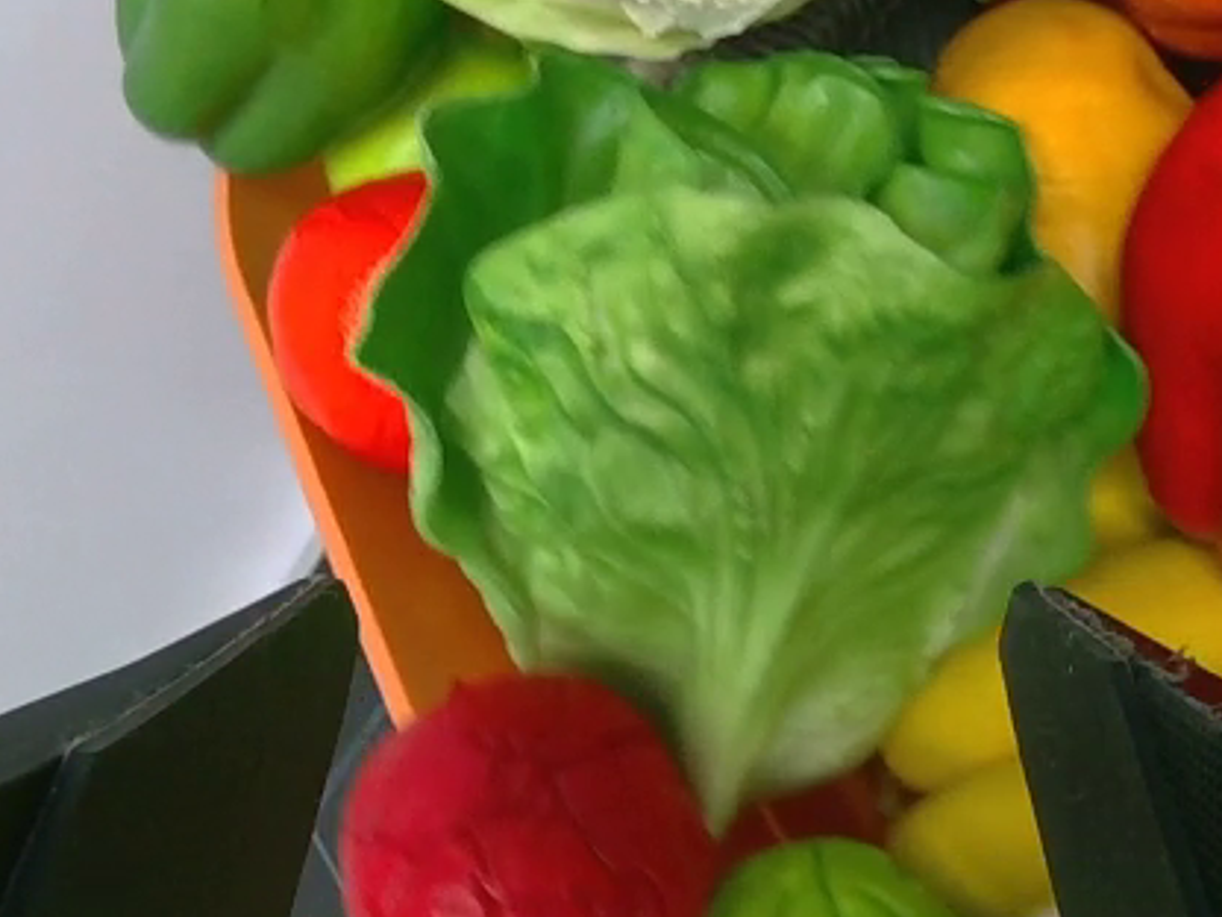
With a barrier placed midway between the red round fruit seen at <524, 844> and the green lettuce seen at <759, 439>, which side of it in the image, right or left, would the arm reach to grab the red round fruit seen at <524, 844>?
left
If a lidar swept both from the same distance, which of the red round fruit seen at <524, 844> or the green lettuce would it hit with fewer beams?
the red round fruit
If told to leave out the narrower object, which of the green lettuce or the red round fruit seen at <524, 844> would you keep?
the green lettuce
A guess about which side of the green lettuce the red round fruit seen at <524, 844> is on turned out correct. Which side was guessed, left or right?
left
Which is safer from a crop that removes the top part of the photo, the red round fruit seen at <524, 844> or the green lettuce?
the red round fruit
